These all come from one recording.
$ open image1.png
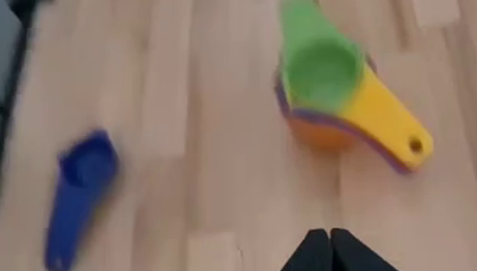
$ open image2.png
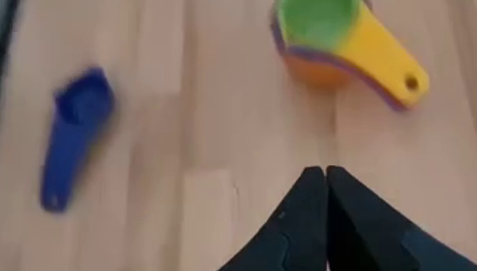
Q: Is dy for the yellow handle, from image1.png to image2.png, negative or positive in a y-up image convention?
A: positive
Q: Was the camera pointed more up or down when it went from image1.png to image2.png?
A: down
